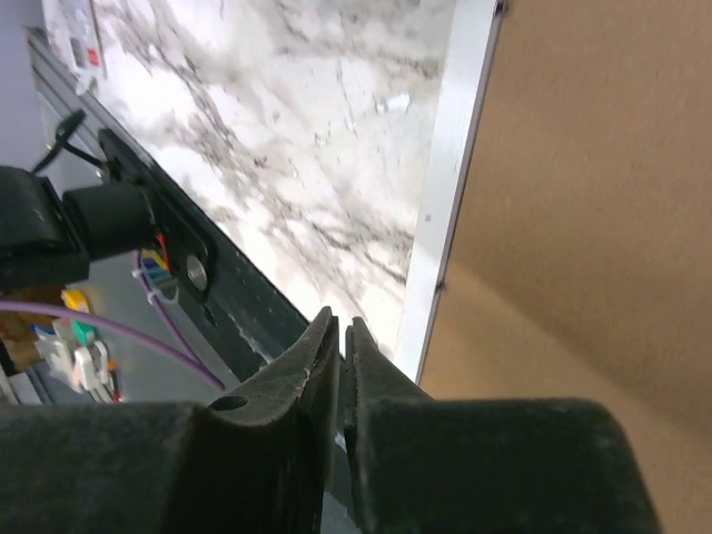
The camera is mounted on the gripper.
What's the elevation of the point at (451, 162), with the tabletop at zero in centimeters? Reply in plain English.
Its height is 0.0 cm.

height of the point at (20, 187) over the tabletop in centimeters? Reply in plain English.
Its height is 9.8 cm.

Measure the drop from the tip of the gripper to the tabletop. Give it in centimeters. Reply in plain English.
The drop is 7.0 cm.

